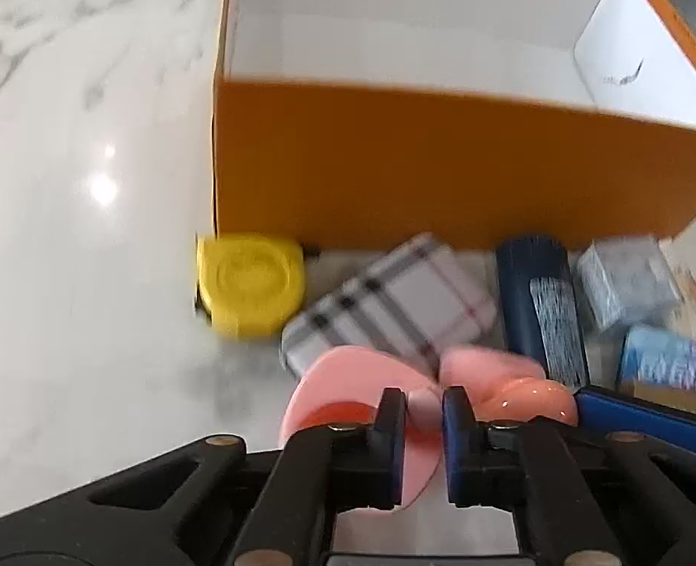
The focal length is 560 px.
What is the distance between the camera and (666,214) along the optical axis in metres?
0.295

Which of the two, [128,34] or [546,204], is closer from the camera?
[546,204]

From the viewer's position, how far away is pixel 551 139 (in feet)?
0.750

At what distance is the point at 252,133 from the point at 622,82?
0.305 meters

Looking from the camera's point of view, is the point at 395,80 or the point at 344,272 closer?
the point at 344,272

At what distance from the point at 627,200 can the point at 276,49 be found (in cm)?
25.3

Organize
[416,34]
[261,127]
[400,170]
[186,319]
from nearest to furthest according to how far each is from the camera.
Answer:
[261,127] < [400,170] < [186,319] < [416,34]

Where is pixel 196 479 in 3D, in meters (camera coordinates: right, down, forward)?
(-0.025, 0.031, 0.084)

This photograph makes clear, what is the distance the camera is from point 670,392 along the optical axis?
241 millimetres

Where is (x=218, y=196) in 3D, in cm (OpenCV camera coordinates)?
(-5.8, -3.8, 24.4)

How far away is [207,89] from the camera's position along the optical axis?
0.343m

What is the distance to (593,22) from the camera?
39.5 cm

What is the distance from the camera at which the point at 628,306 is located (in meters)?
0.264

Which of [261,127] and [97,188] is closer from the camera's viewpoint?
[261,127]

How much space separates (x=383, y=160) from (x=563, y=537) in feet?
0.628

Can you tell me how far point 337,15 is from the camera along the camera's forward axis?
1.280 feet

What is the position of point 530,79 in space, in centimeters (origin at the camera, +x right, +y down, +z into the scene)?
(14.0, -16.1, 40.2)

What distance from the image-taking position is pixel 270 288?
0.854 feet

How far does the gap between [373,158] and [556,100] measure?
9.44 inches

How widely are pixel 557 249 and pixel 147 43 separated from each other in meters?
0.308

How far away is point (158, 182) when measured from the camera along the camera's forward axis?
303mm

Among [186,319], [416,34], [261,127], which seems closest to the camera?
[261,127]

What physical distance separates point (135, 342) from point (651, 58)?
37.7 centimetres
